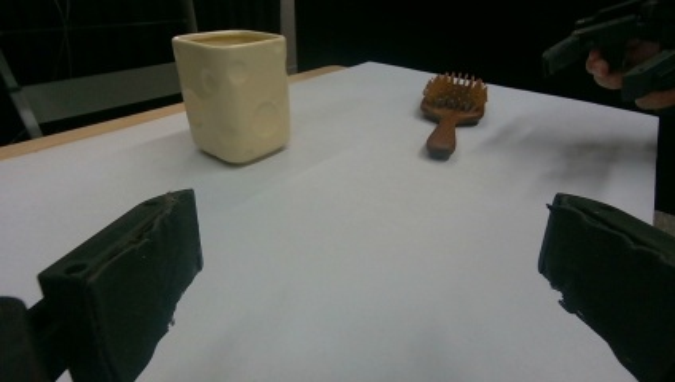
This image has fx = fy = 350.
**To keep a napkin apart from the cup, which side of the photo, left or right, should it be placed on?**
right

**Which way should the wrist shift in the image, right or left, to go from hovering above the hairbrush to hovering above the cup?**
left

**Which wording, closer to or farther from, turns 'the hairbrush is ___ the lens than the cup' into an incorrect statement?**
closer to

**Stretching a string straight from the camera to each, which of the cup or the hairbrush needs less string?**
the cup

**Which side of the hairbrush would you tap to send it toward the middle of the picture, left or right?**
right

